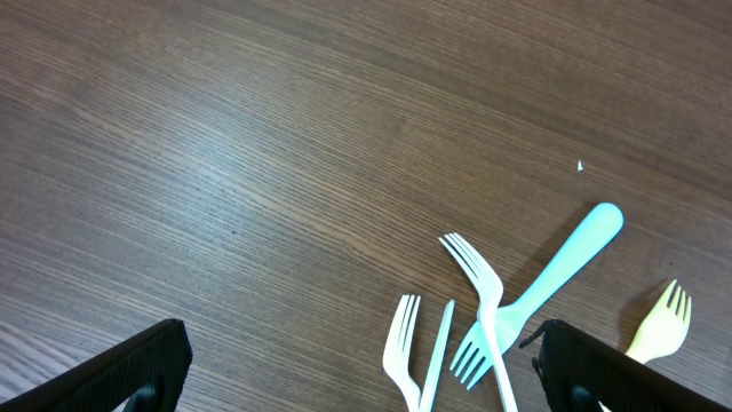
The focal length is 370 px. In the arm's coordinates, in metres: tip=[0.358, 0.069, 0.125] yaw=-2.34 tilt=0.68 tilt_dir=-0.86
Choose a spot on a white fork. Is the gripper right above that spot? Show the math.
White fork: at (397, 349)
Going straight down, the gripper lands at: (349, 310)
Gap right in the image: about 0.029 m
Gap up in the image: about -0.023 m
Image right, in the arm's axes = (cos(yaw), sin(yaw)) = (cos(-2.34), sin(-2.34)) = (-0.696, -0.718)
Image up, in the arm's axes = (-sin(yaw), cos(yaw)) = (0.718, -0.696)
Move = gap right * image right + gap up * image up = 0.029 * (-0.696, -0.718) + (-0.023) * (0.718, -0.696) = (-0.037, -0.005) m
Target = tip + move = (0.358, 0.069) + (-0.037, -0.005) = (0.321, 0.064) m
Length of the move = sqrt((-0.037)^2 + (-0.005)^2) = 0.037 m
Lined up (within 0.02 m)? 0.037 >= 0.02, so no
